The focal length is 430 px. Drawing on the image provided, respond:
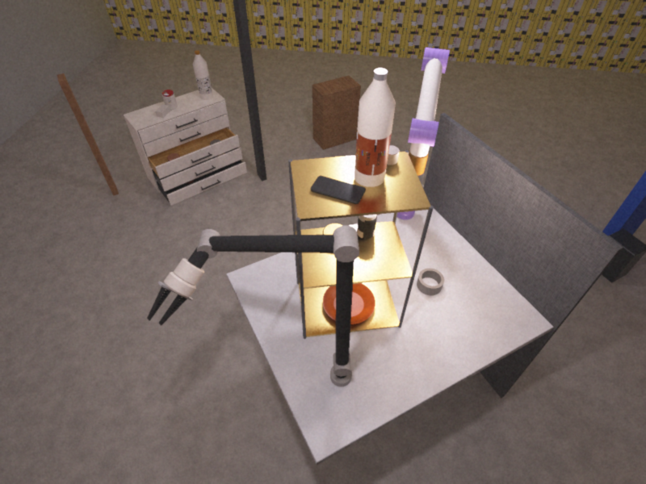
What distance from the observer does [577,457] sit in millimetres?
1887

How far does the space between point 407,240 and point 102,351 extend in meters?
1.654

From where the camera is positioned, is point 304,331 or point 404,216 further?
point 404,216

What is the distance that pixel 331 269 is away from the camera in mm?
1372

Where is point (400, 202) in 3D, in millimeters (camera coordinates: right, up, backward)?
(208, 105, -1144)

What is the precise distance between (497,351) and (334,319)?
59.0 centimetres

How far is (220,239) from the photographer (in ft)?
3.731

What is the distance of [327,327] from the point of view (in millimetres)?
1574

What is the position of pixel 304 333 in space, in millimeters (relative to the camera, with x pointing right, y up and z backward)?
(-68, -326, -1522)

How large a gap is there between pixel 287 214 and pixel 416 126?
5.648 feet

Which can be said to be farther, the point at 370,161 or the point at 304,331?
the point at 304,331

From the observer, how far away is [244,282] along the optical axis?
1.719 meters

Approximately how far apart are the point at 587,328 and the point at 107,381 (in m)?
2.515

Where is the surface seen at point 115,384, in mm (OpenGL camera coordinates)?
(-1018, -700, -2102)

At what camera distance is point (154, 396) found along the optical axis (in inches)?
81.22

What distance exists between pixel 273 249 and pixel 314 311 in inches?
24.93

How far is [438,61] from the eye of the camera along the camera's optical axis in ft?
4.546

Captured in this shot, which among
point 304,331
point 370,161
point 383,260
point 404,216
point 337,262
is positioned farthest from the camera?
point 404,216

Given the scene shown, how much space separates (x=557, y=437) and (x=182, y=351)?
72.57 inches

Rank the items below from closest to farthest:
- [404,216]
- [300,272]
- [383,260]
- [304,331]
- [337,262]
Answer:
[337,262], [300,272], [383,260], [304,331], [404,216]

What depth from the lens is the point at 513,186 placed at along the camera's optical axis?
1.523 metres

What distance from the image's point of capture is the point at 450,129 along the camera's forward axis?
171.7 centimetres

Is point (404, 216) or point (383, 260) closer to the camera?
point (383, 260)
